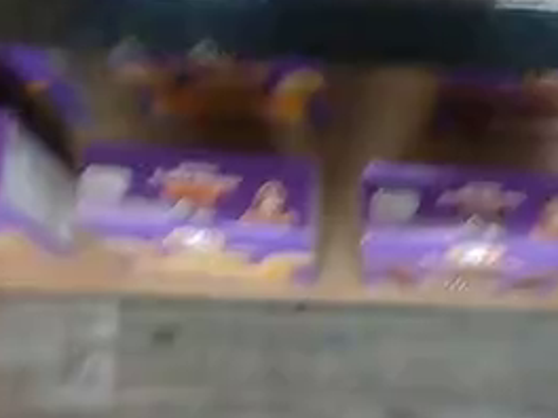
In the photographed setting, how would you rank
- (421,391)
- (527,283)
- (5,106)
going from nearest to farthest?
(527,283)
(5,106)
(421,391)

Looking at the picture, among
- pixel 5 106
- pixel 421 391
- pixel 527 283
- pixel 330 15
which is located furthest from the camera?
pixel 421 391

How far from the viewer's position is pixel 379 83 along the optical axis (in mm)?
982

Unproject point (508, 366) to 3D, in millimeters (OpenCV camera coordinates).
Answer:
(185, 127, 1015)

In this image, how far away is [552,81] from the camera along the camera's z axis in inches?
32.12

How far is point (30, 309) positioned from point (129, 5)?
0.729 metres

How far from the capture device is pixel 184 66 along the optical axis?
2.815 feet

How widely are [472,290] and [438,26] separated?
0.605 meters

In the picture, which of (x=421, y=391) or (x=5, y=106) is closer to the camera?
(x=5, y=106)

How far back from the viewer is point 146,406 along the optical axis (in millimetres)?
1029

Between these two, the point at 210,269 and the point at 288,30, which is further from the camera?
the point at 210,269

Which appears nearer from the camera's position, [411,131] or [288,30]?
[288,30]

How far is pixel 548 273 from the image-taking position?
837mm

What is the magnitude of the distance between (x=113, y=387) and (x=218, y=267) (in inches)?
7.72

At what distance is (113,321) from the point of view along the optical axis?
1.043m

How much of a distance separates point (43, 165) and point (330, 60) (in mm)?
527

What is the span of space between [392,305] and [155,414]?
0.212 meters

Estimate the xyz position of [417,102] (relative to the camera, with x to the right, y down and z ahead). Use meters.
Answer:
(0.106, -0.082, 0.977)

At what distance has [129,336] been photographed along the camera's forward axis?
1040 millimetres

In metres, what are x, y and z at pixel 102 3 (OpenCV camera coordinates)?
(-0.047, -0.055, 0.351)

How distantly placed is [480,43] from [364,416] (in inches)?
27.51

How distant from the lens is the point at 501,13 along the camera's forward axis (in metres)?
0.334

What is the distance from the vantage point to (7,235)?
890 millimetres
